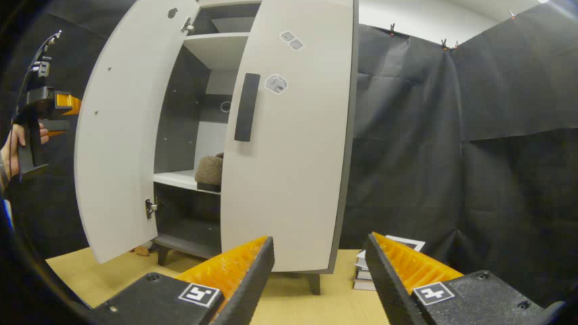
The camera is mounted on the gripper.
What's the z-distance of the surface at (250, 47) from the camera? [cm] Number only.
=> 41.4
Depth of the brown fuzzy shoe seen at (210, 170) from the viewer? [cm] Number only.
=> 42.7
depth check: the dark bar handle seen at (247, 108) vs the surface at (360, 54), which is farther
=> surface at (360, 54)
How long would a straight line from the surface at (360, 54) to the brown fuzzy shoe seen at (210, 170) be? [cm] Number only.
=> 102.9
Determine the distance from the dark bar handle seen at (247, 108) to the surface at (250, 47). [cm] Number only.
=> 16.9
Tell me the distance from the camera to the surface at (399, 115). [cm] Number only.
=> 97.2
